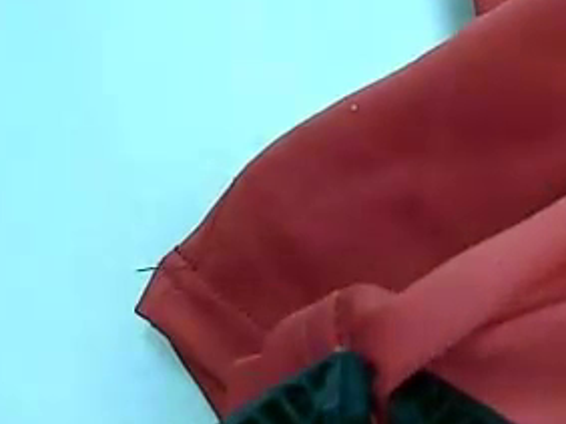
> Which lies at a shorter distance from the camera: the point at column 434, row 246 or the point at column 334, row 71? Tell me briefly.
The point at column 434, row 246 sits closer.
> Tell me the distance from the camera to the point at column 530, row 278. No need to be exact. Tell me briefly.
14 cm from the camera.
> Camera-to-point at column 199, row 97 range? No need to be exact. Tell me briefly.
26 cm, roughly.
